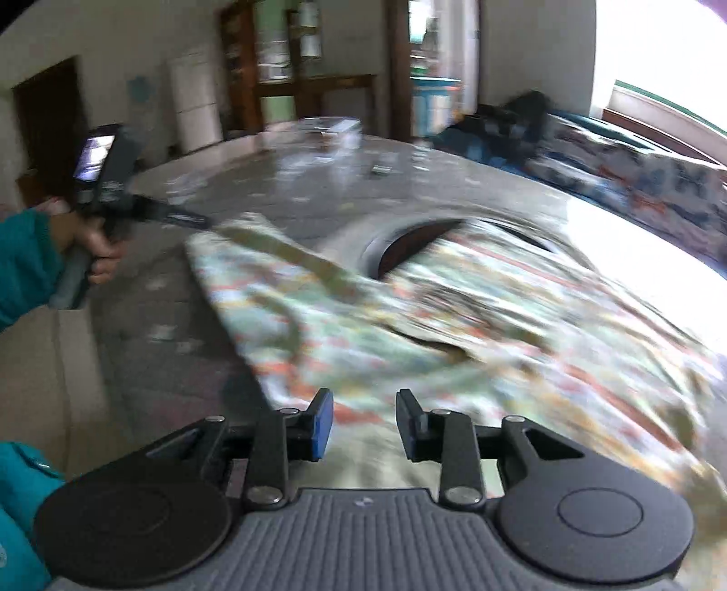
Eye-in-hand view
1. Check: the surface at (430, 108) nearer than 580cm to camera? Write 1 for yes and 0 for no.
1
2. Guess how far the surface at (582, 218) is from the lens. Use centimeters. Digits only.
42
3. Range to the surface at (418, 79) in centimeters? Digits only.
258
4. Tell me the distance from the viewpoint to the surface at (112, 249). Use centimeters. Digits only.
25
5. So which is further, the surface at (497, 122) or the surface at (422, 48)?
surface at (422, 48)
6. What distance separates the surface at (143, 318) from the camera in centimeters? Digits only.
29
